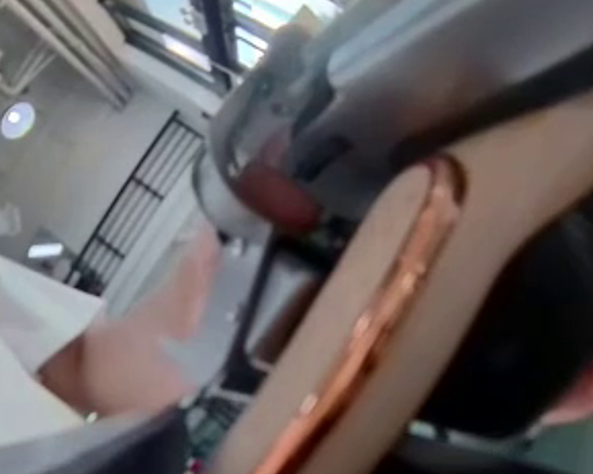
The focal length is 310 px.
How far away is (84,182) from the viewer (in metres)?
4.948

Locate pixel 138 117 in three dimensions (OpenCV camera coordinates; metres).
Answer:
(-2.854, -2.306, 5.098)

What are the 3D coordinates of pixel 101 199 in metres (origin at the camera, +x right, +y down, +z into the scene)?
(-3.600, -0.781, 5.024)

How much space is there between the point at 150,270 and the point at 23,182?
336.4 cm

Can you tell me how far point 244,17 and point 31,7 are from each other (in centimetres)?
270.9

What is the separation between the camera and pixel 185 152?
5278mm

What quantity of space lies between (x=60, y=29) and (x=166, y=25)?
145.0 cm

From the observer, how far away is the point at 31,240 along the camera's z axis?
4787mm

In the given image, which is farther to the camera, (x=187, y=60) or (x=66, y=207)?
(x=66, y=207)

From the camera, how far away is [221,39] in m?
2.605

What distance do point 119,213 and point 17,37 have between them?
340.3 centimetres

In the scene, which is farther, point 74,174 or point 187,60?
point 74,174

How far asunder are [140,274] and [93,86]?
12.543ft

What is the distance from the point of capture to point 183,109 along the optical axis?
4980 mm

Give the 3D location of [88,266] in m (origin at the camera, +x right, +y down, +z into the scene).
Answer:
(-3.998, 0.526, 5.097)

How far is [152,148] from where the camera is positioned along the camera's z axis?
202.79 inches

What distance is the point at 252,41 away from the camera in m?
2.475

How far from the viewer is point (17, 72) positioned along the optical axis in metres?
3.017

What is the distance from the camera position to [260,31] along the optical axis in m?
2.278

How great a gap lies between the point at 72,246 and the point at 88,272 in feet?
2.052
